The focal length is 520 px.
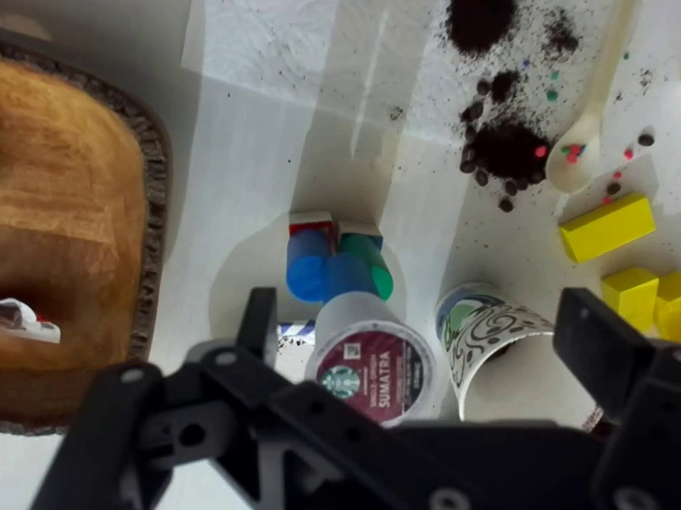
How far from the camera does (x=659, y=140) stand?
0.382 metres

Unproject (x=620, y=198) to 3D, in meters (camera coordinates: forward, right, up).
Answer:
(0.390, 0.204, 0.041)

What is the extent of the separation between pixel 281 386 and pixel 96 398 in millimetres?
36

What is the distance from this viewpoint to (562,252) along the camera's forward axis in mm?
402

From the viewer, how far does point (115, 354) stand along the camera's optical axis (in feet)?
1.145

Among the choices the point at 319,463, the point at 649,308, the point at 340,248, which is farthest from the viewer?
the point at 649,308

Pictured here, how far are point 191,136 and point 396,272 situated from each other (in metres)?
0.177

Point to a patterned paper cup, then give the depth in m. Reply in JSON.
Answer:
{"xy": [491, 339], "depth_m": 0.305}

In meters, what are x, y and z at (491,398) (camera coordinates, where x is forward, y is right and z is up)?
(0.383, 0.109, -0.104)

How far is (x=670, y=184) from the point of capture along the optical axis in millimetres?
393

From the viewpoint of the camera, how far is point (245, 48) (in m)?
0.333

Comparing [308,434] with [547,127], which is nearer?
[308,434]

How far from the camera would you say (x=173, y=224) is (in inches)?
14.45

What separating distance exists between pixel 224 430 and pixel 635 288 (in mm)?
365

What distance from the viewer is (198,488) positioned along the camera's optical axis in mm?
444

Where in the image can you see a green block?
(373, 265)

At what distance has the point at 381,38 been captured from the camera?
0.341 metres

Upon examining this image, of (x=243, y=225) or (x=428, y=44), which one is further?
(x=243, y=225)

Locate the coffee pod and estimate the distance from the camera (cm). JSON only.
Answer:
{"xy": [373, 372], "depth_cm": 20.2}

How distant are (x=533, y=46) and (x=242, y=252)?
0.796ft
